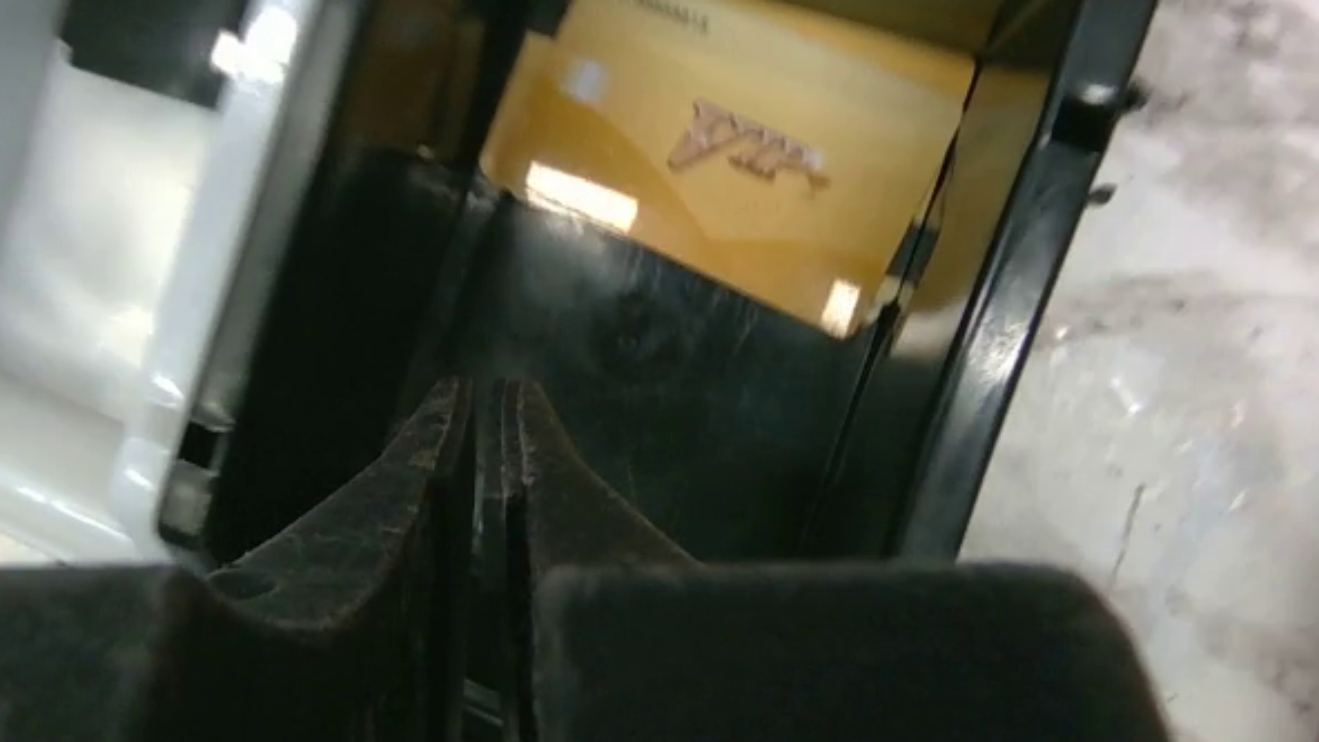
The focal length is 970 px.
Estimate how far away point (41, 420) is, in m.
0.236
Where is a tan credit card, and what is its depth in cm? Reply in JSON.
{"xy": [722, 125], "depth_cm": 20.6}
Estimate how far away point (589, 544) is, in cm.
8.3
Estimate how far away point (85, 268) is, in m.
0.255
